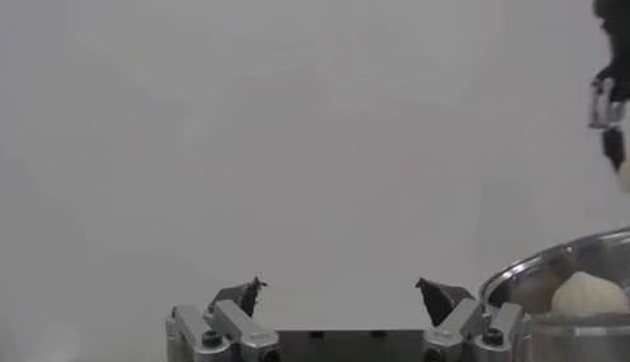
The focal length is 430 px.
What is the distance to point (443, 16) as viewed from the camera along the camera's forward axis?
2.315 feet

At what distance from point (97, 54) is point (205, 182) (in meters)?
0.287

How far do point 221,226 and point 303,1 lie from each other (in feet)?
1.306

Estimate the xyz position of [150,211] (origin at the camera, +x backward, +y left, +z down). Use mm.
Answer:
(-718, 278, 51)

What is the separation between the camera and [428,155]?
0.704 metres

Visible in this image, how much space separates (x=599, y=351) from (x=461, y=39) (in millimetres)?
533

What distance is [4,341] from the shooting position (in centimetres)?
73.1

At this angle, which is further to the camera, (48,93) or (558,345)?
(48,93)

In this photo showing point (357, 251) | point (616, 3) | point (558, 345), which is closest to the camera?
point (558, 345)

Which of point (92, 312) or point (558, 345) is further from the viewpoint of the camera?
point (92, 312)

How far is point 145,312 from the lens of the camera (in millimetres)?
715

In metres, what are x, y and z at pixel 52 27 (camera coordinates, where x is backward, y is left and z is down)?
(-0.734, 0.452, -0.263)

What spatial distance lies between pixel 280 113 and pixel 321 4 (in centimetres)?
19.3

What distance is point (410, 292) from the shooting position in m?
0.697

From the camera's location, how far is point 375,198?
705 millimetres

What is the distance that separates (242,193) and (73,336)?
0.385 metres

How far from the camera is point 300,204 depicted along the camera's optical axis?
0.708 metres

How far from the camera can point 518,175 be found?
70.8 cm

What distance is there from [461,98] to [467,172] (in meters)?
0.122

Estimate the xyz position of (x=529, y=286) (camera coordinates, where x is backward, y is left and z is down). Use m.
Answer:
(-0.511, -0.261, 0.128)

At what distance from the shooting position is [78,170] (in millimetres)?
727

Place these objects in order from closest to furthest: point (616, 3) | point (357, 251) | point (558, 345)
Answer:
1. point (558, 345)
2. point (616, 3)
3. point (357, 251)

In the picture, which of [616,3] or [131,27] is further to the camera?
[131,27]
